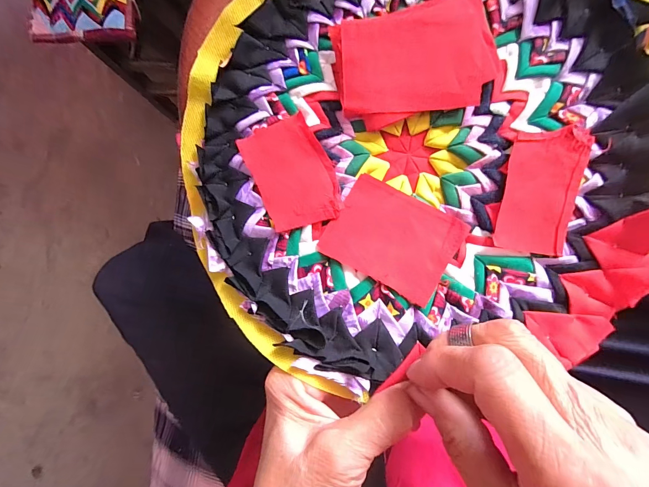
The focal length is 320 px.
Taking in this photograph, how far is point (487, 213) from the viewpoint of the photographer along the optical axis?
19.1cm

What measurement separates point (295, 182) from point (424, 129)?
8.6 cm

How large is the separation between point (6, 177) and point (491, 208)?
1.48m

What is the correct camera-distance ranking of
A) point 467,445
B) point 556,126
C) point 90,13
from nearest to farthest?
point 467,445, point 556,126, point 90,13

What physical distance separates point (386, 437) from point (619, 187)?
18.3 centimetres

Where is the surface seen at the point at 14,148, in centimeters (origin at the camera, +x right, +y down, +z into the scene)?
(-100.7, -30.8, 105.3)

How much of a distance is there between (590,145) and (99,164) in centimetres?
135.6

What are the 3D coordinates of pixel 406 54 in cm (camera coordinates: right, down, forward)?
(4.8, -10.9, 18.8)

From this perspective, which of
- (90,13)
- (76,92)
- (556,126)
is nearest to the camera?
(556,126)

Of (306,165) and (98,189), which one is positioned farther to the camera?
(98,189)

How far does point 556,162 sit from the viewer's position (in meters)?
0.18

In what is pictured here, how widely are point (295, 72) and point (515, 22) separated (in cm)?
12.9

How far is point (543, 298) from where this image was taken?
0.617 feet

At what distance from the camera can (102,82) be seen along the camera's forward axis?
42.51 inches

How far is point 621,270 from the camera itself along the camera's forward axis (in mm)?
181

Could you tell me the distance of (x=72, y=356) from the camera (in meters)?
1.12

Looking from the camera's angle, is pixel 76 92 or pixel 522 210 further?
pixel 76 92

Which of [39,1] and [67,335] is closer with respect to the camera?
[39,1]

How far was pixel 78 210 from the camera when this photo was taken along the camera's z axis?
1132 mm

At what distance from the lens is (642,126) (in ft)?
0.57

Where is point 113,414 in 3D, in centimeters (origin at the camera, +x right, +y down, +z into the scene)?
(-74.4, 60.2, 114.4)

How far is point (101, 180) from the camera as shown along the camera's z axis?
1.16 metres

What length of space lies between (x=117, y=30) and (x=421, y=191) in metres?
0.62
